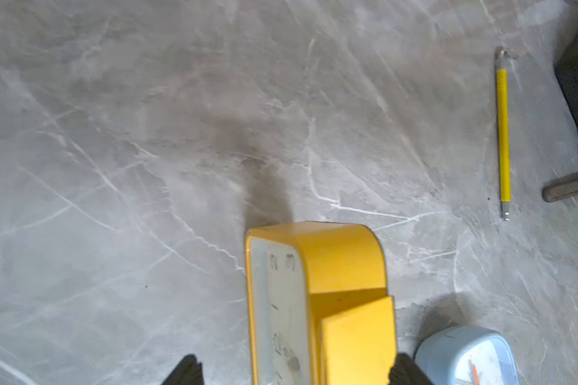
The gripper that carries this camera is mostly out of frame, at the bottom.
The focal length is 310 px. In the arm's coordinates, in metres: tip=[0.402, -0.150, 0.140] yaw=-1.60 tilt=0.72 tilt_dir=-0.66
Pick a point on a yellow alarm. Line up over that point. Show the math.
Yellow alarm: pixel (323, 331)
Spot straight below the gripper: (206, 297)
Gap right in the picture ≈ 0.025 m
Gap up in the picture ≈ 0.002 m
Picture right, in the arm's axes = (cos(yaw), sin(yaw)) = (cos(-1.60), sin(-1.60)) = (-0.029, -1.000)
Picture up, in the arm's axes = (-sin(yaw), cos(yaw)) = (1.000, -0.029)
Move = gap right × picture right + gap up × picture up = 0.025 × (-0.029, -1.000) + 0.002 × (1.000, -0.029) = (0.001, -0.025) m
Goal = tip + move = (0.402, -0.150) + (0.001, -0.025) = (0.403, -0.175) m
Length of the move = √(0.001² + (-0.025)²) = 0.025 m
Lined up before the move (within 0.02 m)? 0.025 ≥ 0.02, so no
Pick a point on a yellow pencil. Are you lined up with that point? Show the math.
Yellow pencil: pixel (500, 53)
Spot straight below the gripper: (206, 297)
Gap right in the picture ≈ 0.323 m
Gap up in the picture ≈ 0.229 m
Picture right, in the arm's axes = (cos(yaw), sin(yaw)) = (cos(-1.60), sin(-1.60)) = (-0.029, -1.000)
Picture up, in the arm's axes = (-sin(yaw), cos(yaw)) = (1.000, -0.029)
Move = gap right × picture right + gap up × picture up = 0.323 × (-0.029, -1.000) + 0.229 × (1.000, -0.029) = (0.220, -0.330) m
Goal = tip + move = (0.402, -0.150) + (0.220, -0.330) = (0.622, -0.480) m
Length of the move = √(0.220² + (-0.330)²) = 0.397 m
Lined up (within 0.02 m)? 0.397 ≥ 0.02, so no
